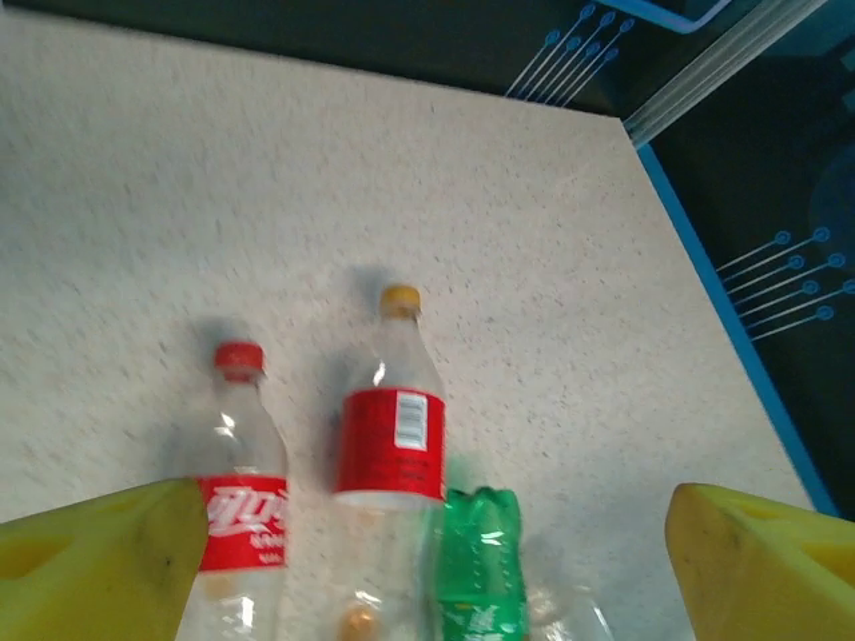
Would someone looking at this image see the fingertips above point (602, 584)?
Yes.
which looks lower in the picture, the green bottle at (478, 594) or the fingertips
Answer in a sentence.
In the picture, the green bottle at (478, 594) appears lower than the fingertips.
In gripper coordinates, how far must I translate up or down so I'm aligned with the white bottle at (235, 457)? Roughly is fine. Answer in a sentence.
The up/down move of the end effector in its own frame that lines it up with the white bottle at (235, 457) is 12 cm down.
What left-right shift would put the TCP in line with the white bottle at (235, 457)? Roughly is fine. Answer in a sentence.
Measured sideways from the fingers, the position of the white bottle at (235, 457) is 10 cm to the left.
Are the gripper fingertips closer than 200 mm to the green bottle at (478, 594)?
No
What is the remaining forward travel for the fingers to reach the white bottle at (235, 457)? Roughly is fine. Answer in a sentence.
The white bottle at (235, 457) lies ahead of the gripper tips, along the gripper axis, by 14 cm.
